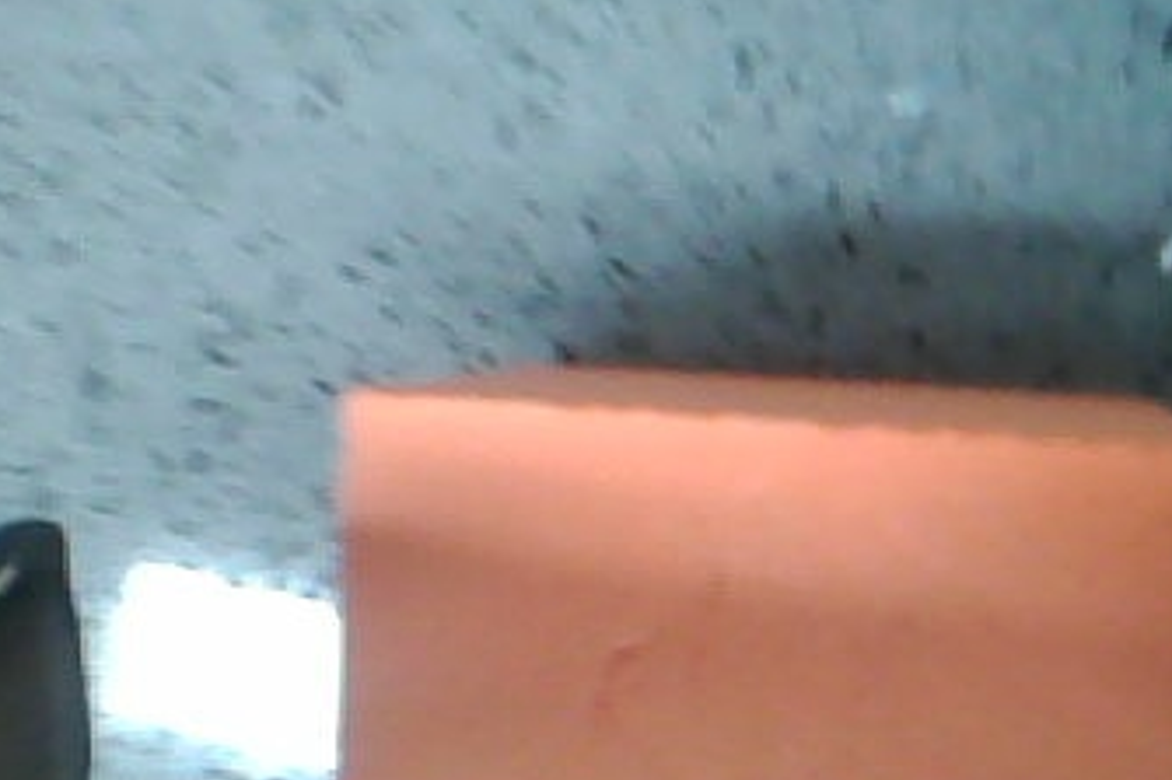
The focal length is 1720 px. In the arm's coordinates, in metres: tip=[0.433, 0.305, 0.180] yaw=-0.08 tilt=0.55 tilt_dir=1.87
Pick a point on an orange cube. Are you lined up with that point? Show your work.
Orange cube: pixel (781, 715)
Where the gripper would land: (683, 638)
Error right in the image ≈ 0.007 m
Error up in the image ≈ -0.003 m
Image right, in the arm's axes = (cos(yaw), sin(yaw)) = (cos(-0.08), sin(-0.08)) = (0.997, -0.080)
Image up, in the arm's axes = (-sin(yaw), cos(yaw)) = (0.080, 0.997)
Move = error right × image right + error up × image up = 0.007 × (0.997, -0.080) + (-0.003) × (0.080, 0.997) = (0.007, -0.004) m
Target = tip + move = (0.433, 0.305) + (0.007, -0.004) = (0.440, 0.301) m
Distance to move = √(0.007² + (-0.004)²) = 0.008 m
Lined up (within 0.02 m)? 0.008 < 0.02, so yes
